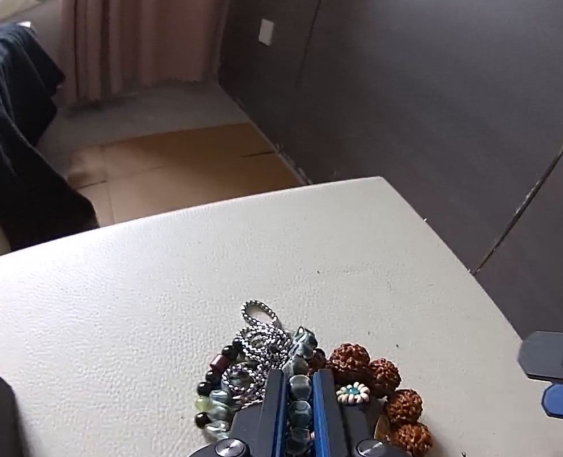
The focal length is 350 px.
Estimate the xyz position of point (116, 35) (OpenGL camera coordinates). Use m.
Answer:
(-0.629, 0.773, -1.104)

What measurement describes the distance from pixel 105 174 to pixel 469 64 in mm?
963

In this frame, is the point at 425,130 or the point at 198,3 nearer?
the point at 425,130

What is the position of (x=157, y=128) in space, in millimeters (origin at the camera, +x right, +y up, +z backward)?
(-446, 374, -1185)

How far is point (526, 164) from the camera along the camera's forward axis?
0.453 metres

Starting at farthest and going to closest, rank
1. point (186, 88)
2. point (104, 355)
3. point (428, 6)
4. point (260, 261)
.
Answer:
point (186, 88) > point (428, 6) > point (260, 261) > point (104, 355)

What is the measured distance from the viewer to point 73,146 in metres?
1.049

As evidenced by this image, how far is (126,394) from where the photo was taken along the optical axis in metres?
0.134

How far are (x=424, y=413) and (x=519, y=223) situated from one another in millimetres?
473

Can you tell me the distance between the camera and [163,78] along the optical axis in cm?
137.3

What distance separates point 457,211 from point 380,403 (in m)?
0.554

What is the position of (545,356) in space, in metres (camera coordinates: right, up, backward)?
(0.095, -0.042, -0.093)

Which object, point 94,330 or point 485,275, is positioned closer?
point 94,330

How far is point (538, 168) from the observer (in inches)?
17.17

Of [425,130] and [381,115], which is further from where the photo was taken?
[381,115]

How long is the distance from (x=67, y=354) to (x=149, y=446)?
0.205 ft

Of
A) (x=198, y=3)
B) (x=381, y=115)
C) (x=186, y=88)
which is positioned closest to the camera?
(x=381, y=115)

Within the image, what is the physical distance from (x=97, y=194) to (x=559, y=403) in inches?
40.35

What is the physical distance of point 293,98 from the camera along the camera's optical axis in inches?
40.55

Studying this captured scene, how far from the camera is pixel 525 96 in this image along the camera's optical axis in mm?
430

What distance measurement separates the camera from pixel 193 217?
223 millimetres

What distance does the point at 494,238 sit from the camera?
531mm

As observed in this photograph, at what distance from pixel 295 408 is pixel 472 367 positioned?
0.127 m
